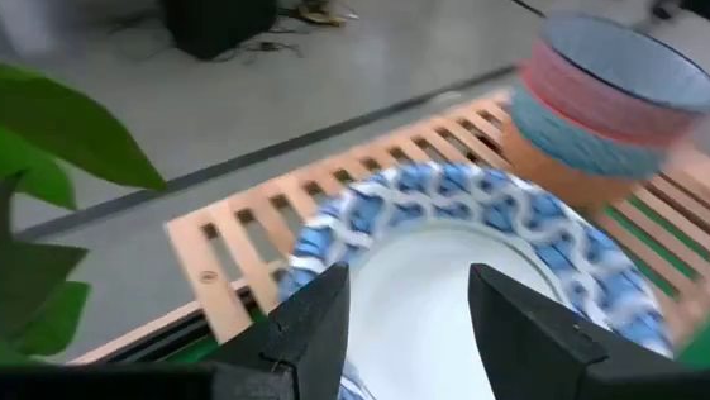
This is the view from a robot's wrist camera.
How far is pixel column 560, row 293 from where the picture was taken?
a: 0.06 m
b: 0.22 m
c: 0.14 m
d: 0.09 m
b
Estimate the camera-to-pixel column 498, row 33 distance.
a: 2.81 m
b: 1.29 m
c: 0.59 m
a
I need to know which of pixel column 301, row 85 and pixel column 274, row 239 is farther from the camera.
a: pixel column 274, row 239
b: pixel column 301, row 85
b
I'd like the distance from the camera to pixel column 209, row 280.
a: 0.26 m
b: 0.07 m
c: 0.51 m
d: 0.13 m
a
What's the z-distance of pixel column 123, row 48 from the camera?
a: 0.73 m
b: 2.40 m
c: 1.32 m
b
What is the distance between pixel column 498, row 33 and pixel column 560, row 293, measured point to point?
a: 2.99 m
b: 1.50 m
a
